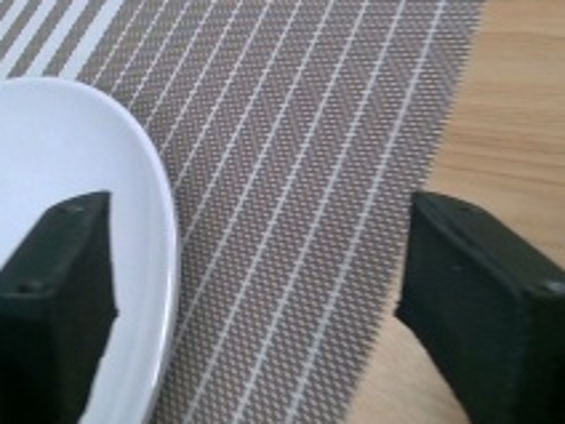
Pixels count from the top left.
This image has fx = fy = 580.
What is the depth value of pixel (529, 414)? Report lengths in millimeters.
That's 78 millimeters.
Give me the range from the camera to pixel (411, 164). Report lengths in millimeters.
Looks like 167 millimeters.
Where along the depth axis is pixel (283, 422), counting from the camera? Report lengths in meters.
Around 0.142 meters.
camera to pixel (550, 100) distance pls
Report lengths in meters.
0.163 meters, roughly.
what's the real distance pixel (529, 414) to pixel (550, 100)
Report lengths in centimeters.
I get 10.9 centimeters.
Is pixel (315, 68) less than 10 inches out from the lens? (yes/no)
Yes.
